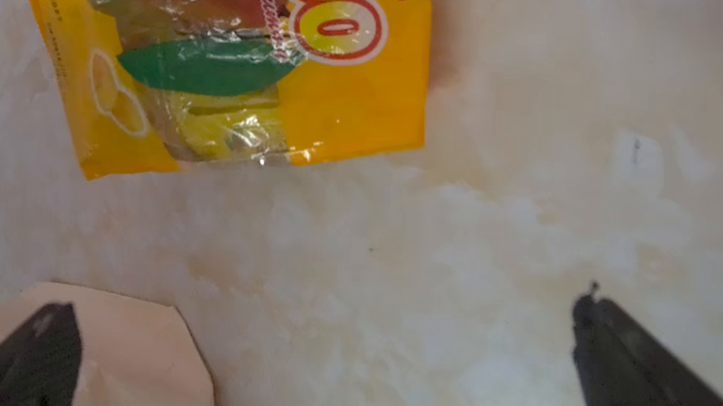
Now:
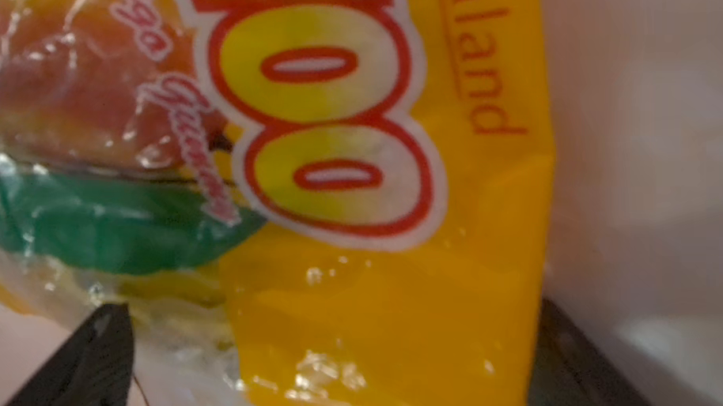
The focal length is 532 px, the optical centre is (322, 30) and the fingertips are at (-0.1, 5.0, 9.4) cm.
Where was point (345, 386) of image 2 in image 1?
[337, 142]
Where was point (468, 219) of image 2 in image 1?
[395, 43]
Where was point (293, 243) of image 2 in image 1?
[316, 66]
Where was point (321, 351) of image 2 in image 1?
[327, 125]
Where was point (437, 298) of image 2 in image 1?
[386, 82]
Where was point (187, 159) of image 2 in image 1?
[266, 23]
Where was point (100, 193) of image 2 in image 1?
[220, 50]
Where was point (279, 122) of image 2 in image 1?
[312, 0]
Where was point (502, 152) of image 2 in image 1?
[409, 7]
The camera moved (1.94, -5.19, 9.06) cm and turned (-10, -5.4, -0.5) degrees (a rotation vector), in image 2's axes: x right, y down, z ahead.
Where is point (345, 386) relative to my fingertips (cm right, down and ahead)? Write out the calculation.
In image 1: (337, 142)
Lens distortion: small
Corrected for the turn = (337, 142) rotated by (10, 5.4, 0.5) degrees = (386, 48)
Parallax in y = 48 - 386 = -338 px
Pixels from centre = 48 - 30 = 18 px
Depth = (focal length × move down - pixels from centre × move ahead) / parallax = (532 × (-5.19) - 18 × 9.06) / (-338) = (-2761.08 - 163.08) / (-338) = -2924.16 / (-338) = 8.7 cm
Right of the camera ≈ 0.4 cm
Down from the camera ≈ 5.4 cm
From the fingertips = (right, down, depth) - fingertips = (0.4, 5.4, 8.7) - (-0.1, 5.0, 9.4) = (0.5, 0.4, -0.7) cm
Between the fingers? yes
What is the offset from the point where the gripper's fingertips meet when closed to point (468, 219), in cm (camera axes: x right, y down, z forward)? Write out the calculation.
In image 1: (395, 43)
Lens distortion: small
Corrected for the turn = (395, 43) rotated by (10, 5.4, 0.5) degrees = (448, -50)
Parallax in y = -50 - 219 = -269 px
Pixels from centre = -50 - 30 = -80 px
Depth = (focal length × move down - pixels from centre × move ahead) / parallax = (532 × (-5.19) - (-80) × 9.06) / (-269) = (-2761.08 - (-724.8)) / (-269) = -2036.28 / (-269) = 7.6 cm
Right of the camera ≈ 2.1 cm
Down from the camera ≈ 2.5 cm
From the fingertips = (right, down, depth) - fingertips = (2.1, 2.5, 7.6) - (-0.1, 5.0, 9.4) = (2.2, -2.5, -1.8) cm
Between the fingers? no
